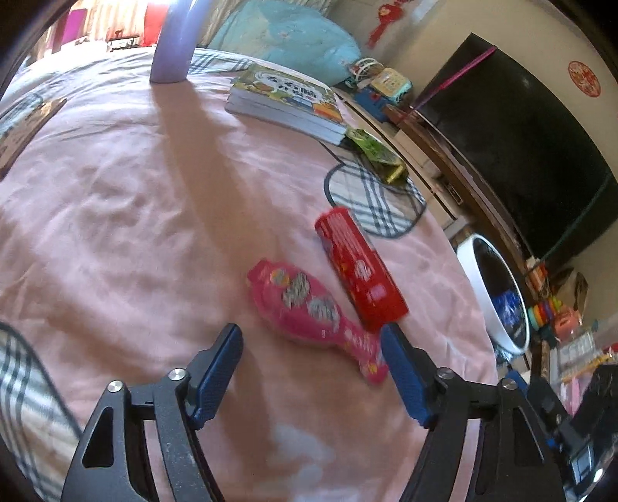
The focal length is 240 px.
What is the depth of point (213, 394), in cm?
7.3
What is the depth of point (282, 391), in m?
0.115
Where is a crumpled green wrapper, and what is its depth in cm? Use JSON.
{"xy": [377, 155], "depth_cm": 27.2}
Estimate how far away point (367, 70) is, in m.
1.112
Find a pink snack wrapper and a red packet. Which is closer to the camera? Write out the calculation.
Pink snack wrapper: at (305, 309), depth ≈ 12.3 cm
Red packet: at (359, 270), depth ≈ 15.3 cm
Compare the depths: 12.3 < 15.3
Closer: pink snack wrapper
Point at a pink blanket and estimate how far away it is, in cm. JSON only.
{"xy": [116, 201], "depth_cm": 11.9}
